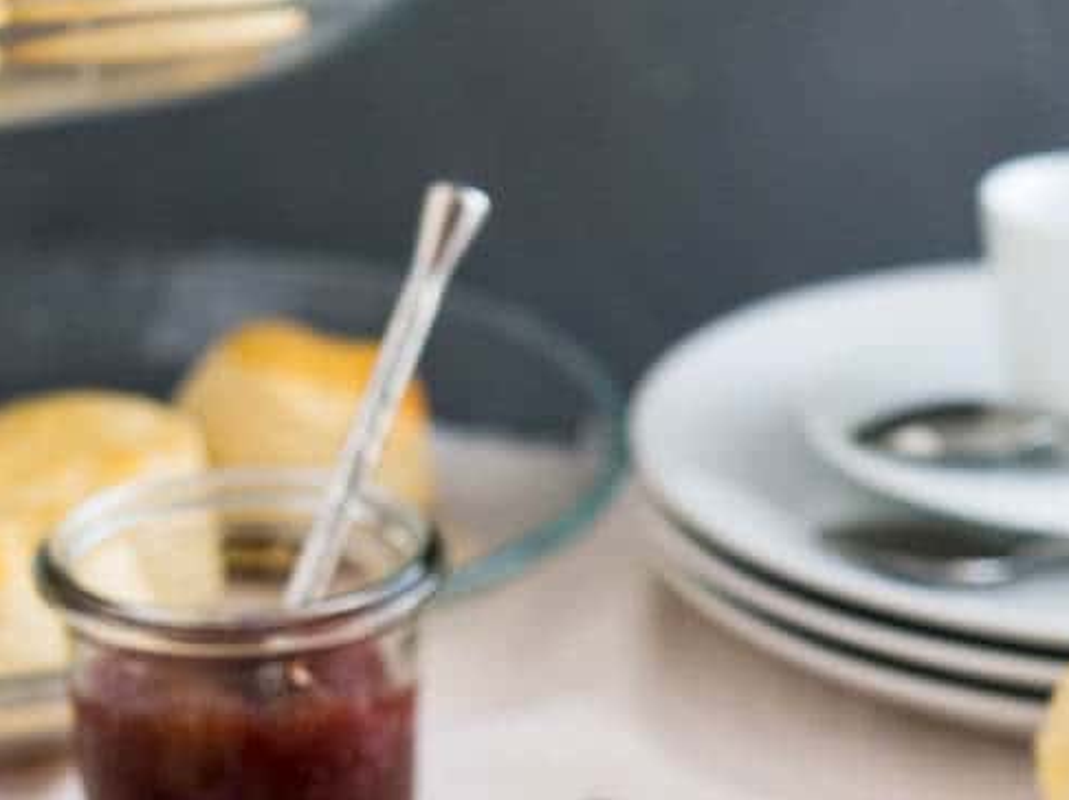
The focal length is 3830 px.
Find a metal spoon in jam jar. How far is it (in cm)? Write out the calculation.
Location: (386, 381)
Edges: (293, 609), (465, 187)
Apparent size = sqrt((465 - 293)^2 + (609 - 187)^2) = 456 px
Real size: about 8.1 cm
Depth = focal length * real size / apparent size = 3830 * 8.1 / 456 = 68.0 cm
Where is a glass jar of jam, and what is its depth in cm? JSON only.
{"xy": [247, 706], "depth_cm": 65.7}
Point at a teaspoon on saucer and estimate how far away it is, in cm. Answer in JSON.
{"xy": [951, 550], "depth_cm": 75.4}
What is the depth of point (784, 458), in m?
0.81
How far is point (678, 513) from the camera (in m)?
0.78
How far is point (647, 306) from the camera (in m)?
0.96
